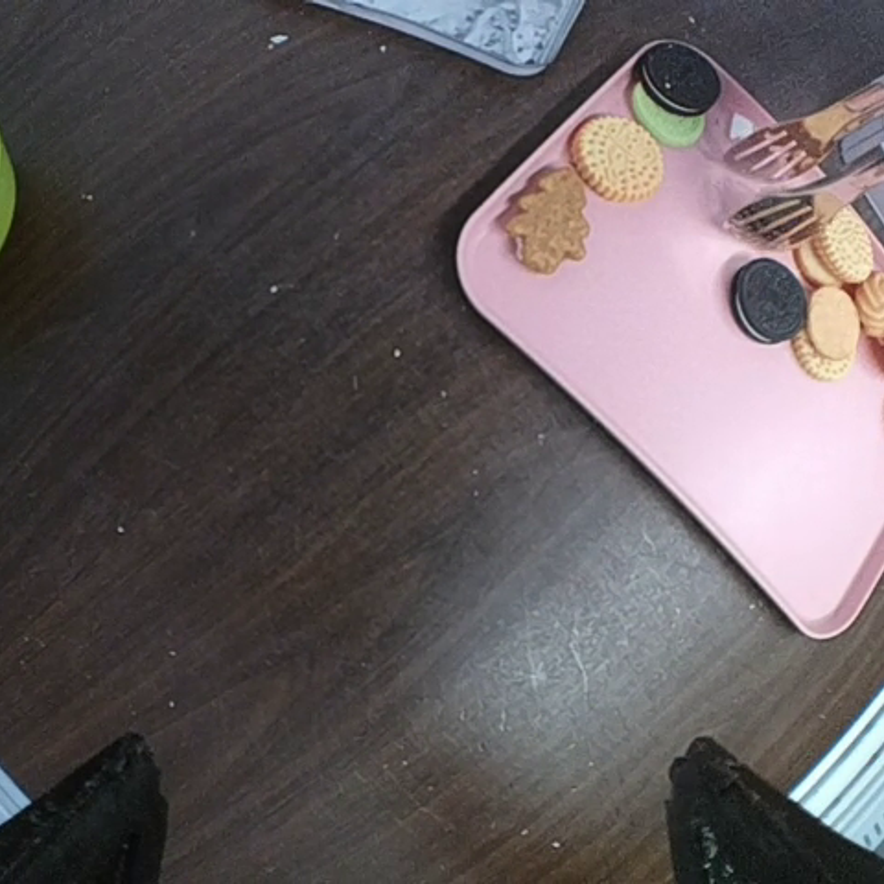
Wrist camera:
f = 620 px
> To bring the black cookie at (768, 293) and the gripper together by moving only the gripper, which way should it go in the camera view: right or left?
Right.
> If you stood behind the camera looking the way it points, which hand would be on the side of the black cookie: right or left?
Right.
